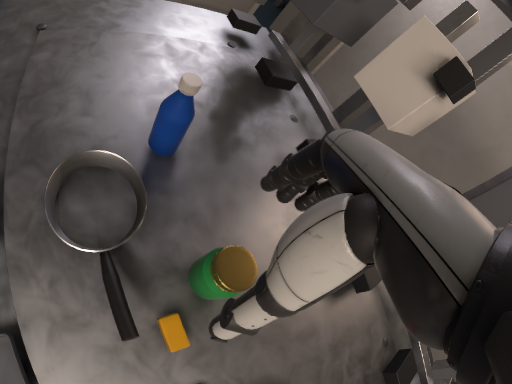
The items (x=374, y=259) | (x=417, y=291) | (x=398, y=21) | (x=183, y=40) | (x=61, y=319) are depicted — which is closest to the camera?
(x=417, y=291)

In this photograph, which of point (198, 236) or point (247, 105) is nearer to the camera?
point (198, 236)

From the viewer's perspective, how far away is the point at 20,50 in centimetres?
30.6

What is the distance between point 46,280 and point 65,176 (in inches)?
5.94

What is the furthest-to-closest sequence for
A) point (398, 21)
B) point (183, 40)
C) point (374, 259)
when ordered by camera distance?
point (398, 21), point (183, 40), point (374, 259)

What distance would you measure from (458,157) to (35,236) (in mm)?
2682

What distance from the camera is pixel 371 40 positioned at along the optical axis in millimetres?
2243

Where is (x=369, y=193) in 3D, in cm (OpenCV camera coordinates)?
(4.9, 0.1, 10.0)

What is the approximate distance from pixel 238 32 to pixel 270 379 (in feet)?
3.240

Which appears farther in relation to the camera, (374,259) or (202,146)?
(202,146)

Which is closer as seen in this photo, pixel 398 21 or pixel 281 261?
pixel 281 261

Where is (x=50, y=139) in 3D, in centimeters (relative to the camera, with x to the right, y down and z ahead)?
(-32.7, -8.4, 29.8)

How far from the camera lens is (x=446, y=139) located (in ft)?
6.048

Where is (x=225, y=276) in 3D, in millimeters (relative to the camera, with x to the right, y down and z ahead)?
(-35, 98, 278)

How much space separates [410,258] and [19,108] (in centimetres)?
52.9

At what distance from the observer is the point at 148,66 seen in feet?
1.544

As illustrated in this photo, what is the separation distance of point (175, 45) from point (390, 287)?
0.678m

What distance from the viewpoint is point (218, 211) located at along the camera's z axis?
0.418 m

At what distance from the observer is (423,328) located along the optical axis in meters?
0.064

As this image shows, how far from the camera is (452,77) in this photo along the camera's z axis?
0.247 meters

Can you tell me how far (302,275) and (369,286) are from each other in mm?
435

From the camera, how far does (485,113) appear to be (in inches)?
58.43

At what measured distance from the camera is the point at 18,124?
0.269 meters
